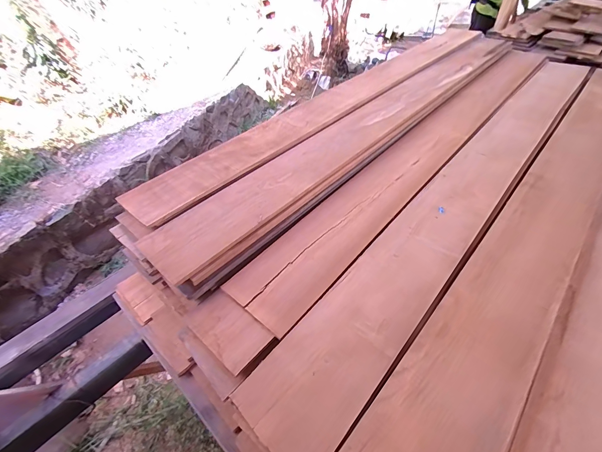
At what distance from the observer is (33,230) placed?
1666mm

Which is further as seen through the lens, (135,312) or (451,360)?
(135,312)

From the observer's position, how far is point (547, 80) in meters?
1.521

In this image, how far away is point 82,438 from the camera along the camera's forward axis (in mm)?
1256

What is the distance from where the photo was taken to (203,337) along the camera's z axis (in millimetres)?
640

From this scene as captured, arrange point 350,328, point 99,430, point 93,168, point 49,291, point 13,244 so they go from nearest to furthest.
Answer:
point 350,328, point 99,430, point 13,244, point 49,291, point 93,168

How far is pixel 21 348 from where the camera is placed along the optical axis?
33.79 inches

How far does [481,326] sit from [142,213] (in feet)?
2.823

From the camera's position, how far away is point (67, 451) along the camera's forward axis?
1213mm

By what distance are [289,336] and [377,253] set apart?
302 millimetres

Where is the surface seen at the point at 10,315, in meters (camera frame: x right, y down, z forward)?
(-1.645, 0.508, 1.684)

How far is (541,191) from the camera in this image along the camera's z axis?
0.907 meters

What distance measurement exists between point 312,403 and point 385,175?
0.713 meters

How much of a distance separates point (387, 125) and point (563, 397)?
3.027 feet

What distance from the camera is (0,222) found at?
1.749m

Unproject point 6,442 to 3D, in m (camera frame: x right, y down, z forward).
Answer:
(-0.754, 0.553, 0.769)

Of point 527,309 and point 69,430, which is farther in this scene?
point 69,430

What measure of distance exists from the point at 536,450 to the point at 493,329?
195 millimetres

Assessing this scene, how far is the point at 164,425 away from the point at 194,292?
3.473 ft

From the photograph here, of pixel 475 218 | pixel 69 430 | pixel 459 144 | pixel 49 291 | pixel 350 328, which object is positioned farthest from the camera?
pixel 49 291

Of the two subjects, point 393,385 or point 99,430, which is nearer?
point 393,385

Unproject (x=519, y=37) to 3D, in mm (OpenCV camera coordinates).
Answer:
(1546, -1331, 2096)

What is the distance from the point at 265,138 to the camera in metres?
1.073
